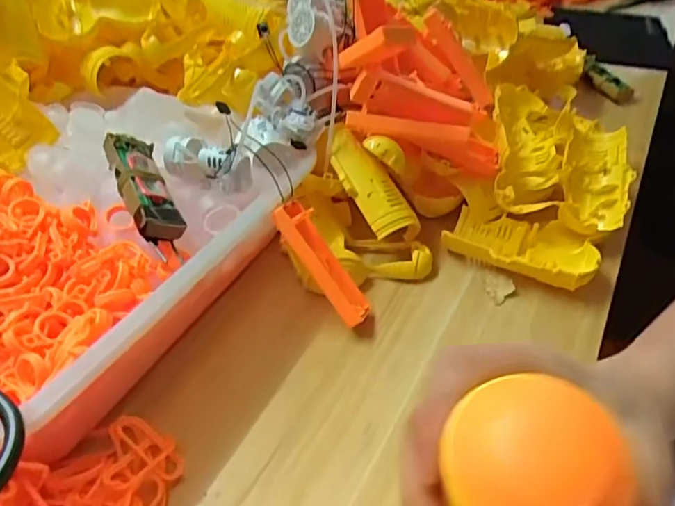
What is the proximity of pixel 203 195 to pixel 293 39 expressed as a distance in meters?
0.173

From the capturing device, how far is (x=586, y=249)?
487mm

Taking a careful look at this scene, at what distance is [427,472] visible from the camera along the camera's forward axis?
0.194 metres

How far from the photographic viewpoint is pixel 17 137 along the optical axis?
1.545 ft

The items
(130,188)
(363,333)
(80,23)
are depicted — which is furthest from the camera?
(80,23)

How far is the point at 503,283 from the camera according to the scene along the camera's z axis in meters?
0.479

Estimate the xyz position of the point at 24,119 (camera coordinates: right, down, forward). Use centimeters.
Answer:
(-26.5, -11.3, 46.5)

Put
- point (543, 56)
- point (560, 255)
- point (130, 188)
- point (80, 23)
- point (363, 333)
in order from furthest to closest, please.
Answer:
point (543, 56) > point (80, 23) > point (560, 255) > point (363, 333) > point (130, 188)

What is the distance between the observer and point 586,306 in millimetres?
471

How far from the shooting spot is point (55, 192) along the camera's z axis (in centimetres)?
44.1

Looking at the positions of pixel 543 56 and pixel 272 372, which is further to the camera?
pixel 543 56

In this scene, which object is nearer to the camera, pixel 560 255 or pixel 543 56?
pixel 560 255

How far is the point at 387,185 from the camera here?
49.3 centimetres

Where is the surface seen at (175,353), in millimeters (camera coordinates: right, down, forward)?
(-134, 83, 454)

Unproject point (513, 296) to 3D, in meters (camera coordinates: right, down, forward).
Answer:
(0.150, 0.037, 0.469)

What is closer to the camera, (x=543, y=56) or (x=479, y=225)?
(x=479, y=225)

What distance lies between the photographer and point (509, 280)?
18.88 inches

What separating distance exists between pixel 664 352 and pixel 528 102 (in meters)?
0.410

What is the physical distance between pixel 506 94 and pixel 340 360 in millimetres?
339

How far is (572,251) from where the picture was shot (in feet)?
1.632

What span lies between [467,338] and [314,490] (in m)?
0.177

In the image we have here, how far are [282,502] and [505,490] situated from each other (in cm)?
21.6

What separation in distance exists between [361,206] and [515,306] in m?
0.156
